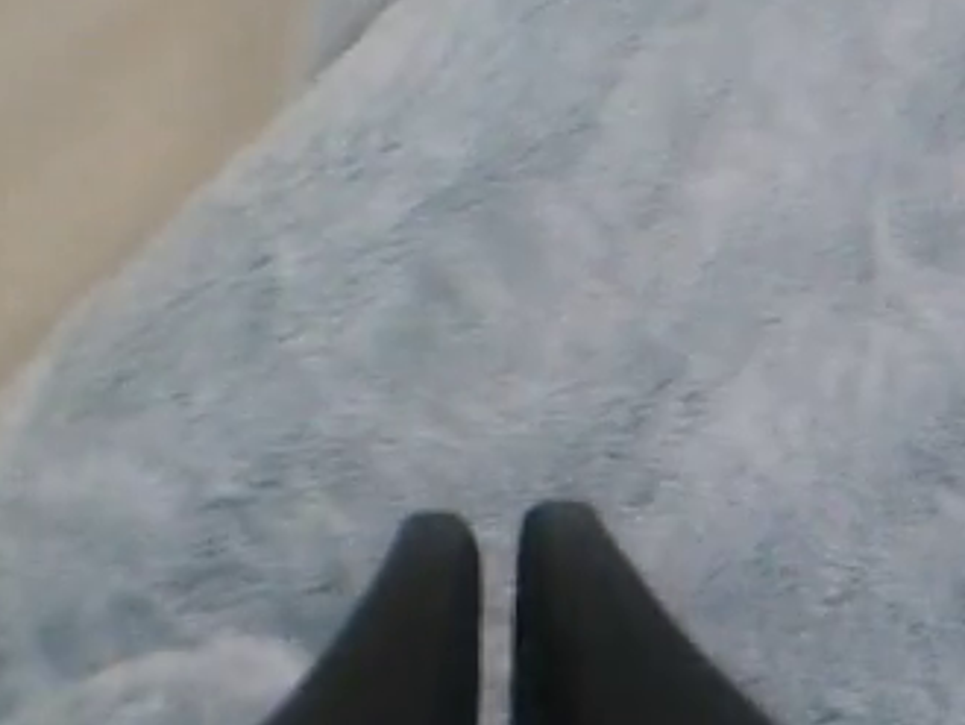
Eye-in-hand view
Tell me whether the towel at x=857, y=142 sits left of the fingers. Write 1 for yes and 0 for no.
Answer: 0
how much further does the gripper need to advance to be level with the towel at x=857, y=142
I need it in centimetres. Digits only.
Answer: 14.2
